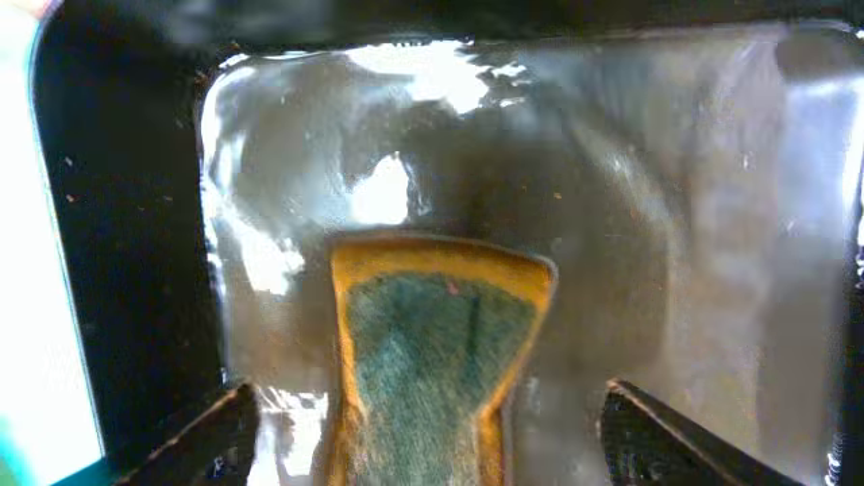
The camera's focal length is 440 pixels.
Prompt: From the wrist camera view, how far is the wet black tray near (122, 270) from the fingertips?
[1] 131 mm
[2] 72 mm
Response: 2

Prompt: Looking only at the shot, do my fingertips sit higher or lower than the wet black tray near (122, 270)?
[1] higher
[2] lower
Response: 2

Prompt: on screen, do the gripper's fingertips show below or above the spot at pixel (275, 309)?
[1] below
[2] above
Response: 1

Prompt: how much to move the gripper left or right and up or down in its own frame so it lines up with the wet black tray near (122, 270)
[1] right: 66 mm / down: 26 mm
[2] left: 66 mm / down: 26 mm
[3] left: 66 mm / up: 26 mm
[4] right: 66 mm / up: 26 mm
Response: 3

